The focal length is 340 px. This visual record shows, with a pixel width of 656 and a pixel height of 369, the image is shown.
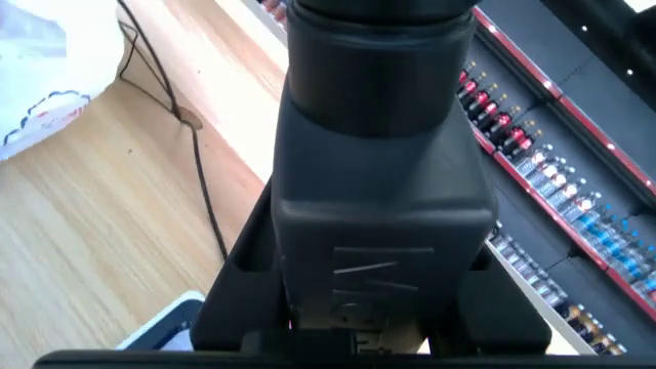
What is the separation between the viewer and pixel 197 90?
481 mm

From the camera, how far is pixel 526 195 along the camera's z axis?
173.4cm

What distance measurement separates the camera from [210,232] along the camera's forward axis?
0.332 m

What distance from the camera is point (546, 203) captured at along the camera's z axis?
61.72 inches

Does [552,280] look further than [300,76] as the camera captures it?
Yes

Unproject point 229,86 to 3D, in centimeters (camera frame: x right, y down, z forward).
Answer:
(-13.7, -13.7, 46.5)

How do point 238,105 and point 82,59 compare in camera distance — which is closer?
point 82,59

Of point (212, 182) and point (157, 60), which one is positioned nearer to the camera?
point (212, 182)

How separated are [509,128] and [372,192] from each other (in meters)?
1.799

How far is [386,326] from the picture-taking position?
8.4 centimetres

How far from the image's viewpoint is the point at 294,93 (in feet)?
0.214

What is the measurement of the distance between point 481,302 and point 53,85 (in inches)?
11.02

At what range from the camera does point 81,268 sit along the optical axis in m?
0.218

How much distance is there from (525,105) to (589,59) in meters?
0.321

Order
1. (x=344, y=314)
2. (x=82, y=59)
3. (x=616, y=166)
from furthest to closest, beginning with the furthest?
(x=616, y=166) > (x=82, y=59) > (x=344, y=314)

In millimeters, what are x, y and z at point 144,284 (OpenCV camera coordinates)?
(-133, 72, 241)

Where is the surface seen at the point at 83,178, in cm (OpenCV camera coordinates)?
(-19.7, -0.5, 26.9)

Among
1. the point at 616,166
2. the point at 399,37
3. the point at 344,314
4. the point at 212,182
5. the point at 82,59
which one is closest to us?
the point at 399,37

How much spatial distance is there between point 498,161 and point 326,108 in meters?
1.750

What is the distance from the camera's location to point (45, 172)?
248 mm

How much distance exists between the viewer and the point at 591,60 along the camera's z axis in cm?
154.0

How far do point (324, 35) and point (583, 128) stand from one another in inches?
76.60

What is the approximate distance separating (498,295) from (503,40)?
1.805m
